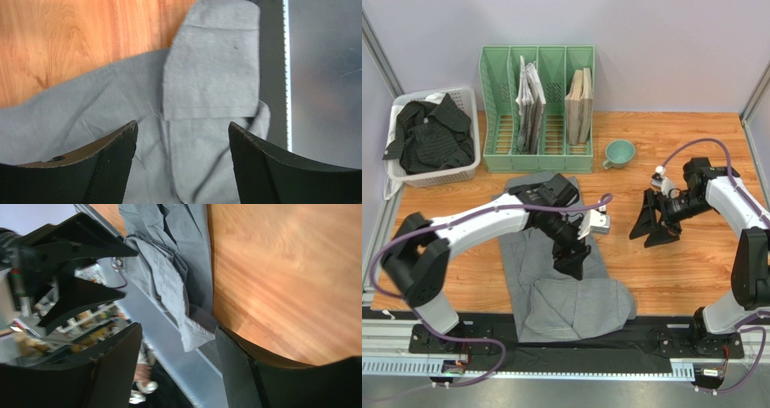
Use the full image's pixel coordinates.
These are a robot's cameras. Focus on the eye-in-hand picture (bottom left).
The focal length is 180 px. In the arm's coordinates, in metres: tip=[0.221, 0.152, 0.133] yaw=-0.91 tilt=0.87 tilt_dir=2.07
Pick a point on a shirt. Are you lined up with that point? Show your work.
Shirt: at (169, 276)
Where the gripper would land if lowered straight down: (260, 270)
Error right in the image ≈ -0.145 m
Error up in the image ≈ -0.072 m
Image right, in the arm's axes = (cos(yaw), sin(yaw)) = (cos(-0.91), sin(-0.91)) = (0.614, -0.790)
Image up, in the arm's axes = (-sin(yaw), cos(yaw)) = (0.790, 0.614)
Move = error right * image right + error up * image up = -0.145 * (0.614, -0.790) + (-0.072) * (0.790, 0.614) = (-0.146, 0.070) m
Target = tip + move = (0.221, 0.152) + (-0.146, 0.070) = (0.075, 0.222) m
Distance to move = sqrt((-0.146)^2 + 0.070^2) = 0.162 m
Lined up (within 0.02 m)? 0.162 >= 0.02, so no
